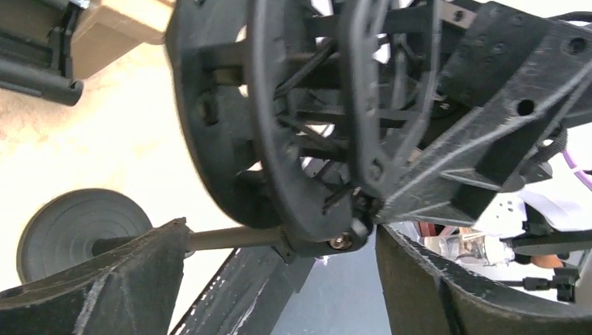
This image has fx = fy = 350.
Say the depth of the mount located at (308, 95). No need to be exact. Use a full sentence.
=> The camera sees the mount located at (308, 95) at a depth of 0.09 metres.
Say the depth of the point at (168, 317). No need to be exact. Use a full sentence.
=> The camera sees the point at (168, 317) at a depth of 0.12 metres.
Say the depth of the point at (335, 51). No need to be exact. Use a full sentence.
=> The camera sees the point at (335, 51) at a depth of 0.07 metres.
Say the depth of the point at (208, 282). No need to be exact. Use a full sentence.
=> The camera sees the point at (208, 282) at a depth of 0.40 metres.
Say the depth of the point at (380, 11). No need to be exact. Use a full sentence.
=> The camera sees the point at (380, 11) at a depth of 0.07 metres.
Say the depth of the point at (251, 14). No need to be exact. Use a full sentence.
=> The camera sees the point at (251, 14) at a depth of 0.07 metres.
